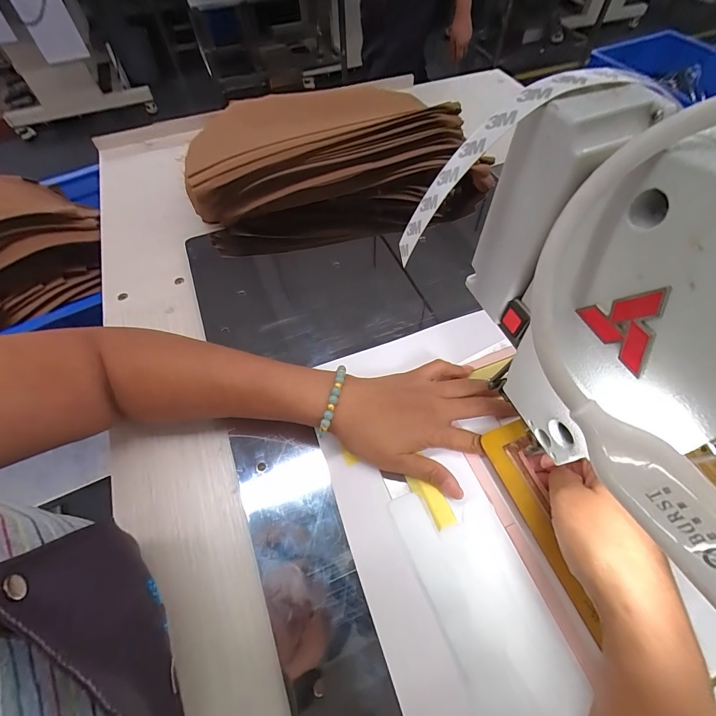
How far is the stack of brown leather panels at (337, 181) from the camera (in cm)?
49.9
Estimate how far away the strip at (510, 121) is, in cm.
17.8
